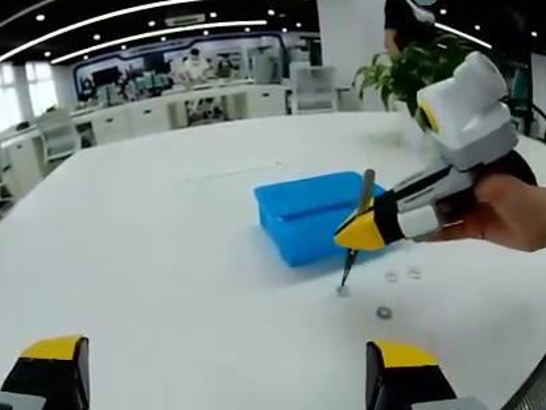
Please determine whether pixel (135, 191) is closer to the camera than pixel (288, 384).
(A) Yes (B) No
B
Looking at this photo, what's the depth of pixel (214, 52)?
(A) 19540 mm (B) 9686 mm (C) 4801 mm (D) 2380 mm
C
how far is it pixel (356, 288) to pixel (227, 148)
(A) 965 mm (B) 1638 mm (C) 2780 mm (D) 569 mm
D
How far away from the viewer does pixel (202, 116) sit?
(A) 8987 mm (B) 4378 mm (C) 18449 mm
B
